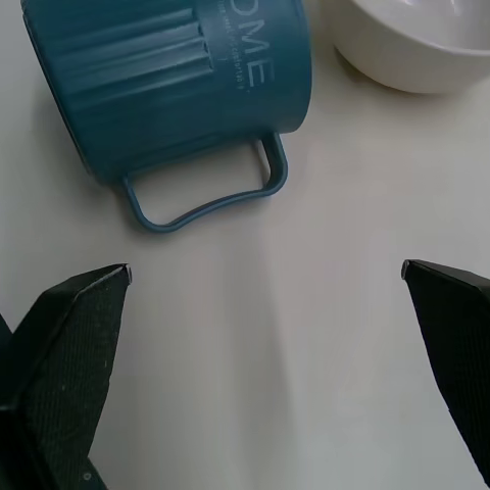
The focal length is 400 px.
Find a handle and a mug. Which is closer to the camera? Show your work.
Handle: pixel (277, 160), depth: about 19.7 cm
Mug: pixel (159, 82), depth: about 14.7 cm
Depths: 14.7 < 19.7
Closer to the camera: mug
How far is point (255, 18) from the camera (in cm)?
15.0
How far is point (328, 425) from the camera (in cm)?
18.4
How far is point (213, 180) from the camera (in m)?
0.212
